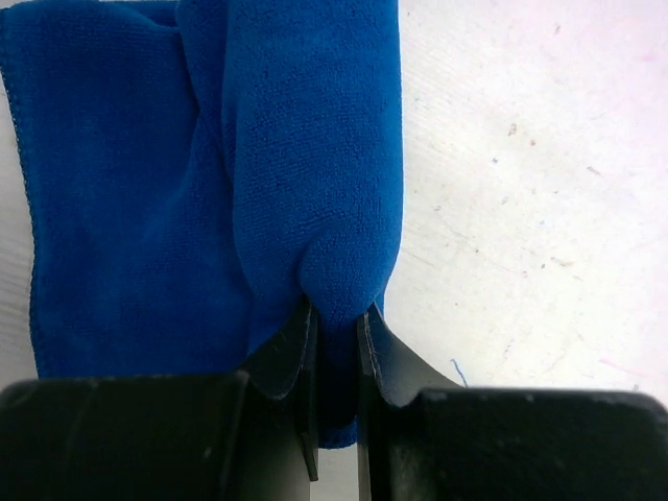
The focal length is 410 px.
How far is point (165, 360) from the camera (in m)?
0.157
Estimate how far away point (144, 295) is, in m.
0.152
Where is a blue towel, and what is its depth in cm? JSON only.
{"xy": [210, 143], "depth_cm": 15.4}
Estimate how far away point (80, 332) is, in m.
0.148
